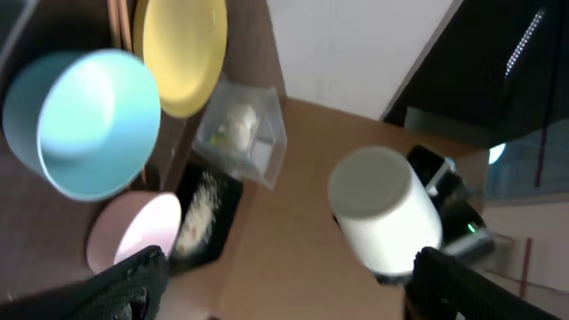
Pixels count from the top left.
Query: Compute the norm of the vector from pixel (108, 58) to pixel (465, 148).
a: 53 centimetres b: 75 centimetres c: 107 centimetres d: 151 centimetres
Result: c
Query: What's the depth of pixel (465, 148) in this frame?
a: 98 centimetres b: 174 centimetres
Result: a
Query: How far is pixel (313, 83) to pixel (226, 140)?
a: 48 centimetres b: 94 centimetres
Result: a
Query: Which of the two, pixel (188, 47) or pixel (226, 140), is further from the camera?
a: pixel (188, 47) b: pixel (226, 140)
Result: b
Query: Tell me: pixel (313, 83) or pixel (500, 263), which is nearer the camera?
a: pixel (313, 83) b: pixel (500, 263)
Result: a
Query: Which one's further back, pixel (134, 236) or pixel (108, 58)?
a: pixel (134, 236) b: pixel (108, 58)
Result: a
